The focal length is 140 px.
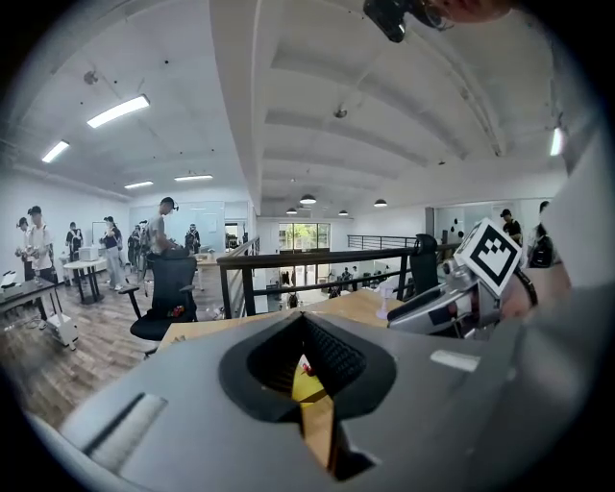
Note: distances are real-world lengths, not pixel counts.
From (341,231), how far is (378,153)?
4.626 metres

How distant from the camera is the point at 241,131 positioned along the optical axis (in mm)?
1156

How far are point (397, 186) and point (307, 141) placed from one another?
479.2 cm

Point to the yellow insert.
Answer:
(309, 389)

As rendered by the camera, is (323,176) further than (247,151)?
Yes

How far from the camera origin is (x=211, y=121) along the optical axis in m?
2.443

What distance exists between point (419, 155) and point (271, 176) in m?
5.636

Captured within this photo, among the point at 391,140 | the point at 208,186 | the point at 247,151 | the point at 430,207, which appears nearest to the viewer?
the point at 247,151

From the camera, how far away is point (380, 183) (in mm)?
6453

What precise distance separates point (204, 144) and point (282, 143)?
7.752 feet

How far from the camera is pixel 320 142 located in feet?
12.220

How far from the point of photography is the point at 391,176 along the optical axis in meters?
5.460

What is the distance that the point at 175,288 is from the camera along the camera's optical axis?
1.165 metres

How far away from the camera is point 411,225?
574.8 centimetres

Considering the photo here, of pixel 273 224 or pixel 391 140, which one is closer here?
pixel 391 140

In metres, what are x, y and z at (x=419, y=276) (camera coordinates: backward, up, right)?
(-1.026, -0.272, 0.964)

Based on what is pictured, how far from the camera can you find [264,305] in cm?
212.5

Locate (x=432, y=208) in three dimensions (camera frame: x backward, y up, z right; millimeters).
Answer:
(-5516, 1736, 6107)
